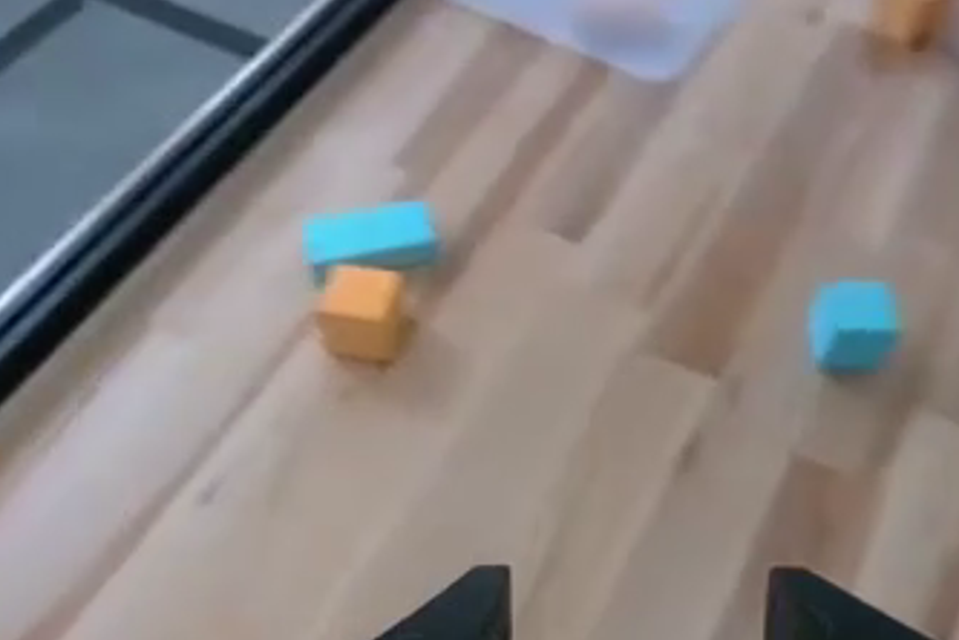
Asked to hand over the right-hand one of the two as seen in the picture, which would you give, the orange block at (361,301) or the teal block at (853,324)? the teal block
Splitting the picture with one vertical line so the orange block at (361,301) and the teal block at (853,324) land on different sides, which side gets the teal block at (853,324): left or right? right
